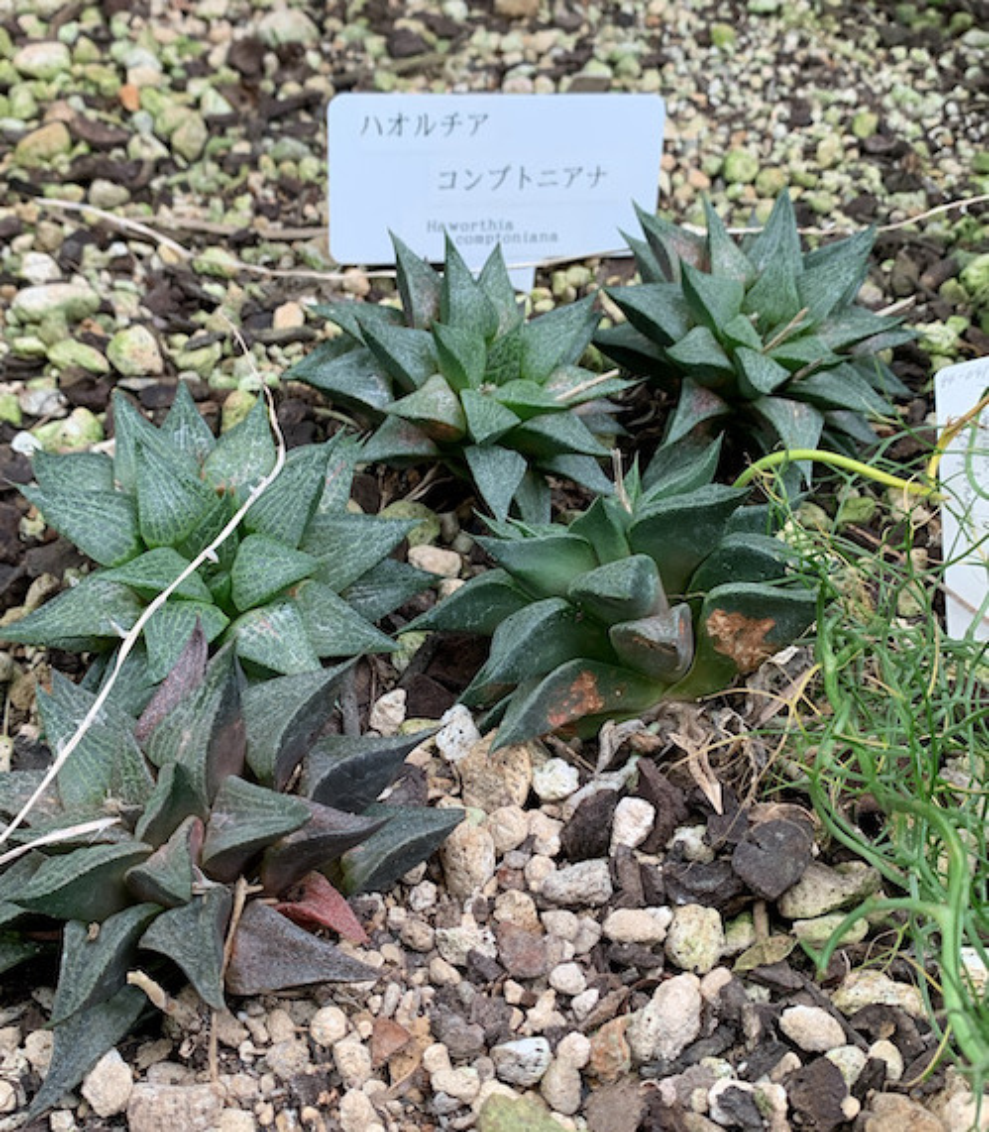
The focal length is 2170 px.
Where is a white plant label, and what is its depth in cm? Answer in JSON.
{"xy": [490, 173], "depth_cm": 72.6}
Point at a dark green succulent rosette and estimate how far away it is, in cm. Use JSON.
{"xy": [627, 603], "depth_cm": 54.3}
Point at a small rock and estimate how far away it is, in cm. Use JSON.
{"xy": [827, 889], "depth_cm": 53.5}
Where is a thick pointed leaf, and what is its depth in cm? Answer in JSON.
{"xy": [573, 698], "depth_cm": 56.2}
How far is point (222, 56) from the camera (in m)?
0.808
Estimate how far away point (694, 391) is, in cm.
63.8
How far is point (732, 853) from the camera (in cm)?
54.5
